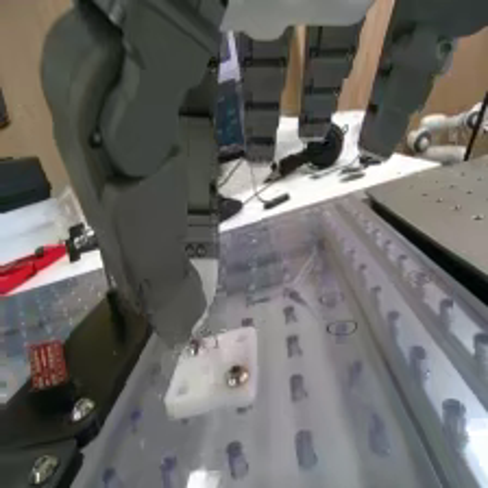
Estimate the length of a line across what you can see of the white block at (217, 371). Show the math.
Actual size ~ 4.1 cm
Edges: (170, 382), (258, 363)
Size in the image = sqrt((258 - 170)**2 + (382 - 363)**2) = 90 px
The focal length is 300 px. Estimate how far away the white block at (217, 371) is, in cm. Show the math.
Distance = focal length * actual size / size in the image = 300 * 4.1 / 90 = 13.7 cm
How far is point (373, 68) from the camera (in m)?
2.22
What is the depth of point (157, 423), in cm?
12.9
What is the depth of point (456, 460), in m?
0.09
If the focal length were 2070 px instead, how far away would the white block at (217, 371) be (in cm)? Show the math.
Distance = focal length * actual size / size in the image = 2070 * 4.1 / 90 = 94.3 cm
